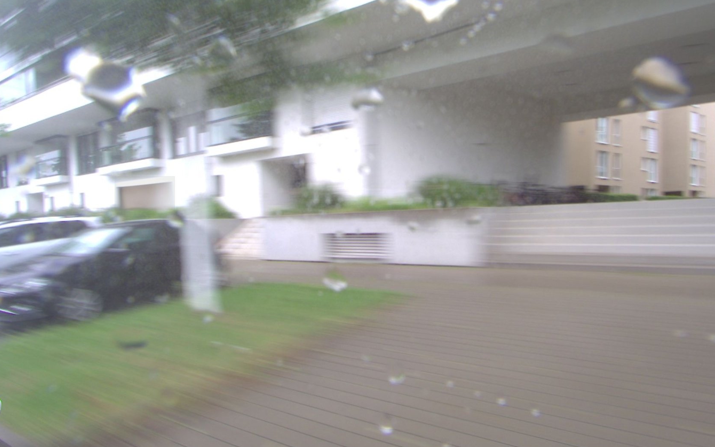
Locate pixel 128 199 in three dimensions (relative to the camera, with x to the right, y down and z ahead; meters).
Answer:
(-11.89, -1.16, 22.49)

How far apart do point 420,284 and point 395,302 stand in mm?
1611

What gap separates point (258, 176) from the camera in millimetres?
17023

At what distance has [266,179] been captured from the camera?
17328 mm

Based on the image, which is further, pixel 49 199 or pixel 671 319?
pixel 49 199

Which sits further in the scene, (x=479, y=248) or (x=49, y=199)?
(x=49, y=199)

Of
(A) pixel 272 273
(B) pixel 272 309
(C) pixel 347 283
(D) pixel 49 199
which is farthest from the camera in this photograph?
(D) pixel 49 199

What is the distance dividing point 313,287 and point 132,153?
60.1 feet

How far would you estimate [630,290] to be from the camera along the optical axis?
6390mm

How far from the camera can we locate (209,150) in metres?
17.9

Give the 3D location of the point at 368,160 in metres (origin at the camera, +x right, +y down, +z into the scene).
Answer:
(0.36, -2.05, 14.31)

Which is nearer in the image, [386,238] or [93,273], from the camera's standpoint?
[93,273]

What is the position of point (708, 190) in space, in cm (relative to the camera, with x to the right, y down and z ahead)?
(4258, -384, 4954)

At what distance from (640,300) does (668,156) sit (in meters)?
53.7

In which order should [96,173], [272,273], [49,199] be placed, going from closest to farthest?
[272,273] < [96,173] < [49,199]

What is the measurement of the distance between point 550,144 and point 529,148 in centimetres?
172

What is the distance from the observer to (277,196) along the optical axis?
17.8 m

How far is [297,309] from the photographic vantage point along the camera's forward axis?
6079mm

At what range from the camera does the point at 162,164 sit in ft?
67.3

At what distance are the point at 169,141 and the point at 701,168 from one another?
5646 centimetres

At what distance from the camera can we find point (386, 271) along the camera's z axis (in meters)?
10.0

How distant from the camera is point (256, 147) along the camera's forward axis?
16201 millimetres

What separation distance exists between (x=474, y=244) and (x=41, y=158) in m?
30.3
